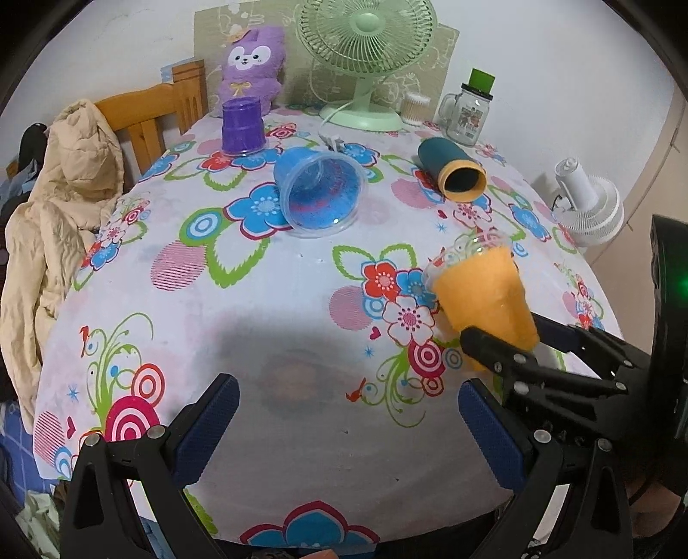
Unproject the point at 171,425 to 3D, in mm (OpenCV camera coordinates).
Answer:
(-60, 43, 68)

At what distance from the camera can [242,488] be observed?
114mm

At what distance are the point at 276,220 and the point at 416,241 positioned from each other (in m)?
0.14

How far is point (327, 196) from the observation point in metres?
0.25

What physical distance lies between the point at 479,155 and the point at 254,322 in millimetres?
549

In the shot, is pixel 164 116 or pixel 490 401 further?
pixel 164 116

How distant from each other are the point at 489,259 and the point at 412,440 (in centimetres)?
12.5

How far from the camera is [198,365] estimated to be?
0.15 meters

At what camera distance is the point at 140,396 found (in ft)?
0.43

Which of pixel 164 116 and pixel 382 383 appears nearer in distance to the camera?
pixel 382 383

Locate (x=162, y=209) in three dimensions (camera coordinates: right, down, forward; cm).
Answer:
(-20.8, -10.3, 23.4)

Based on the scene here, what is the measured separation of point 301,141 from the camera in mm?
351

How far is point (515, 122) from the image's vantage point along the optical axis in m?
0.51

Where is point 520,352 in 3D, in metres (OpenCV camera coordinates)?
(0.090, 0.027, 0.113)

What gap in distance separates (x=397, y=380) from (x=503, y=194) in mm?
375

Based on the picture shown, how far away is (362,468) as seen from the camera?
0.435ft

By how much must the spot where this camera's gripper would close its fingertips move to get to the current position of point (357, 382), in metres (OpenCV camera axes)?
(0.007, 0.018, 0.032)

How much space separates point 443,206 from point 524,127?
60.9 centimetres

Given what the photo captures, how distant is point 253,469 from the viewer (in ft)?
0.40

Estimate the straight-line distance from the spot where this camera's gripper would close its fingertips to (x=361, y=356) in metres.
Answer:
0.04

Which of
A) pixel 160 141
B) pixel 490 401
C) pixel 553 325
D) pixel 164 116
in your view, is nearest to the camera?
pixel 490 401

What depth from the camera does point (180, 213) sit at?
0.762 feet

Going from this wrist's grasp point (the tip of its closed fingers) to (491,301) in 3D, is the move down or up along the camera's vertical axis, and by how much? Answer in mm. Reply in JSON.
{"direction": "up", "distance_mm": 34}

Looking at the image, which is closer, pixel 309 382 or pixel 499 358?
pixel 499 358

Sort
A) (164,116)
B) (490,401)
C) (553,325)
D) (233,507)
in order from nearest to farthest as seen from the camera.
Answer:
(490,401)
(233,507)
(553,325)
(164,116)

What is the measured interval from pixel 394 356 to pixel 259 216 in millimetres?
179

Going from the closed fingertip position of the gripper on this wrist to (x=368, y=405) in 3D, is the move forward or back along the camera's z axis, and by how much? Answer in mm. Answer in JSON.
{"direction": "forward", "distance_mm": 25}
